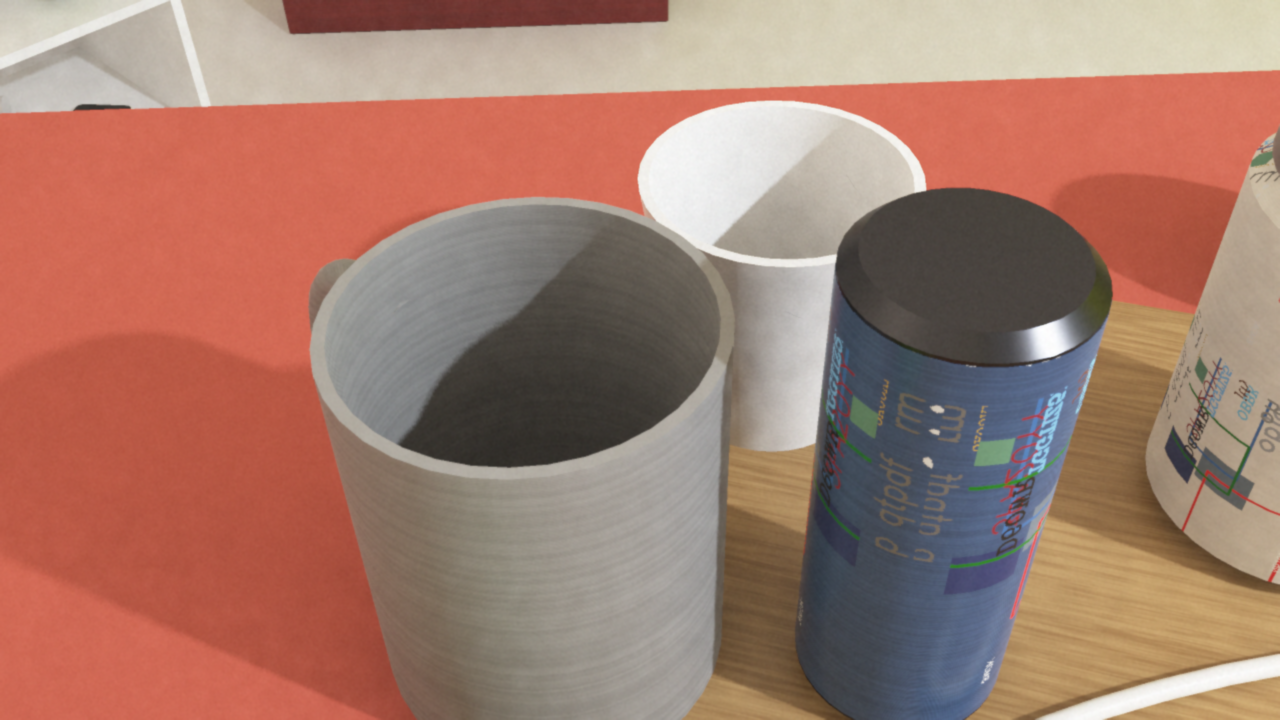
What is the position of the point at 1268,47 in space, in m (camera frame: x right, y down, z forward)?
(1.092, -0.543, 2.213)

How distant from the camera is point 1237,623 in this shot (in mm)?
342

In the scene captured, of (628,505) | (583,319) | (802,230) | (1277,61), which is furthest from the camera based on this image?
(1277,61)

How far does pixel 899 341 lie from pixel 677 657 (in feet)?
0.357

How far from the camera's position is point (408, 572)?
0.272m

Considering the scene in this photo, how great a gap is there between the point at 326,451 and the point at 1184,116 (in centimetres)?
37.0

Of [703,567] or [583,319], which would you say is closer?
[703,567]

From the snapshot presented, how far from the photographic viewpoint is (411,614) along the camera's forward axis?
0.932ft

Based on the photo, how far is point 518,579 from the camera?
260 millimetres

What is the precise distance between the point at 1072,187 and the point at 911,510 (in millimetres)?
272

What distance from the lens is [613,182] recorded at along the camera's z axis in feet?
1.634

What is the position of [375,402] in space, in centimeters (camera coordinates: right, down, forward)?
(-6.4, 1.0, 30.8)

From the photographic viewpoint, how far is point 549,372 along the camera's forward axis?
341mm

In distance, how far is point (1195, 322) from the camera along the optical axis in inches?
13.48

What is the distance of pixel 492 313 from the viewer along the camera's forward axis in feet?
1.063

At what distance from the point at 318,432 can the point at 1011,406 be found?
0.778 feet

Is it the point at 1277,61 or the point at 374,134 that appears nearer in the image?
the point at 374,134
